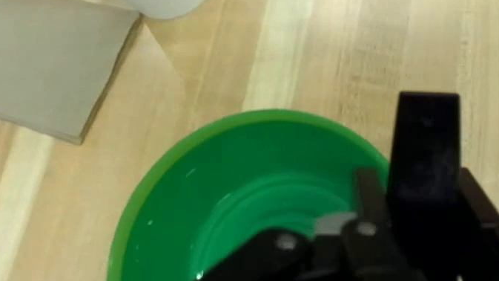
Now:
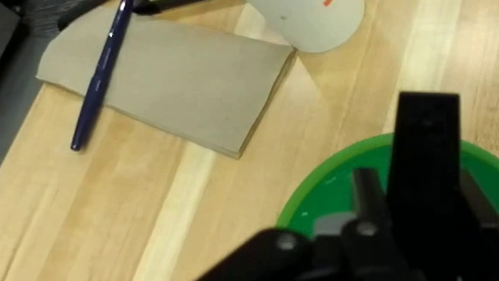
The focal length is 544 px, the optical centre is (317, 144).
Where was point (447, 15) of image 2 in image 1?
out of view
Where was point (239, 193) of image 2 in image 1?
[84, 184]
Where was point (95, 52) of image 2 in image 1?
out of view
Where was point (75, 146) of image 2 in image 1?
out of view
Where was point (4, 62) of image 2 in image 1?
out of view
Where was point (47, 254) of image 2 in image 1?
out of view
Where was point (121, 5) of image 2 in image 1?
out of view
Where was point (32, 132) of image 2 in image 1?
out of view
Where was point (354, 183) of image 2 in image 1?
on the gripper
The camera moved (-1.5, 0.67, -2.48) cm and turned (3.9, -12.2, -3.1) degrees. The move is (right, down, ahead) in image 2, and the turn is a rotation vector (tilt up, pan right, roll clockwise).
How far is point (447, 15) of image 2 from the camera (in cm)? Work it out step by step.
In image 1: out of view, so can't triangulate
Estimated depth ≈ 33.1 cm
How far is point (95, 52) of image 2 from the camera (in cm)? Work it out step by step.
In image 1: out of view, so can't triangulate
Estimated depth ≈ 44.7 cm
